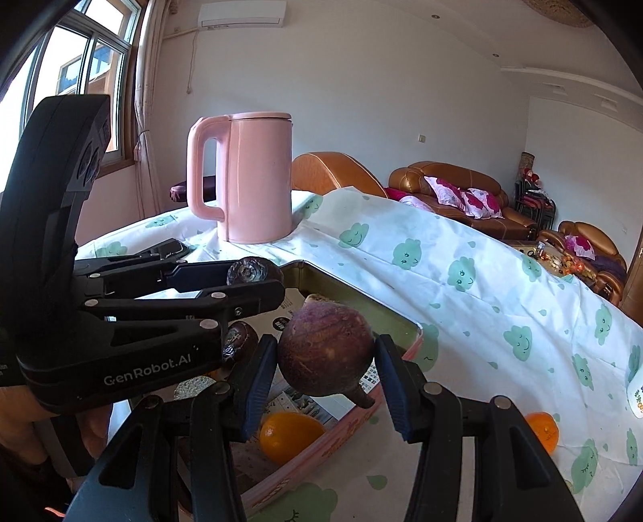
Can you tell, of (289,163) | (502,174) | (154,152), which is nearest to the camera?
(289,163)

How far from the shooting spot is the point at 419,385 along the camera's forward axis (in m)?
0.08

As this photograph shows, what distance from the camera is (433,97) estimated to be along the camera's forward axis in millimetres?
2157

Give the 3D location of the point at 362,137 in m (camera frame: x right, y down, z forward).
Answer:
(0.386, -1.436, 2.244)

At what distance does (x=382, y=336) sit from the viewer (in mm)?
111

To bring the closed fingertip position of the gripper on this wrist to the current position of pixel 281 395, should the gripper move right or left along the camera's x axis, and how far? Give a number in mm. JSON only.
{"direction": "left", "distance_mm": 33}

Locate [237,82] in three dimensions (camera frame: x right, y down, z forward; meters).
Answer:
(-0.785, -1.753, 1.601)

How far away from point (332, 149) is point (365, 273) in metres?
2.30

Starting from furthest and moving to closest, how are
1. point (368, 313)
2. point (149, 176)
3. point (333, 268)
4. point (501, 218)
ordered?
point (501, 218)
point (149, 176)
point (333, 268)
point (368, 313)

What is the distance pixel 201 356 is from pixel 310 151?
2452mm

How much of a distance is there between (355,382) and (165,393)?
151mm

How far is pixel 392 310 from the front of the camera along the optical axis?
19.6cm

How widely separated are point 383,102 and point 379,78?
0.29 metres

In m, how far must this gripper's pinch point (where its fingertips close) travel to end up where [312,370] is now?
0.03

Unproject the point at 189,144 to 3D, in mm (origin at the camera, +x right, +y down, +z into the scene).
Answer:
(-195, -190, 278)

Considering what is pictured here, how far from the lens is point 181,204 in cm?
180.9

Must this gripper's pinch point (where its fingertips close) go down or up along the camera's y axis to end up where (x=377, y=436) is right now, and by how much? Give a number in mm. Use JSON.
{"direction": "down", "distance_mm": 75}

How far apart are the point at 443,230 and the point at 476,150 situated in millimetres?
3431

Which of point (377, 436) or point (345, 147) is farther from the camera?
point (345, 147)

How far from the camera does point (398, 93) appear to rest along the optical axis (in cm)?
206.1

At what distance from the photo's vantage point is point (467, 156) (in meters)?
2.66

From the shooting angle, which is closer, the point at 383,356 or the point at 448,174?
the point at 383,356

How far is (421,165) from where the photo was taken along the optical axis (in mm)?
2432

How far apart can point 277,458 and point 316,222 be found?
39.6 cm

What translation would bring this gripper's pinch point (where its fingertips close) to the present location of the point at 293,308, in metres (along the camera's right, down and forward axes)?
(-0.034, -0.003, 0.125)

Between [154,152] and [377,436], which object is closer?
[377,436]

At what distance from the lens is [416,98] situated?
2.13m
